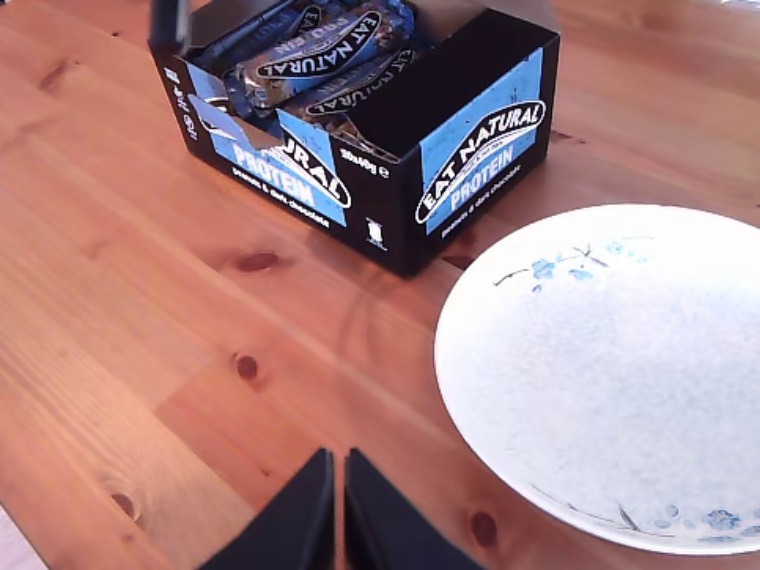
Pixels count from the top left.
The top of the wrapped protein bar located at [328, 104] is 9.2 cm above the table.
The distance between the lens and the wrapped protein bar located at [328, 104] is 40.0 cm.
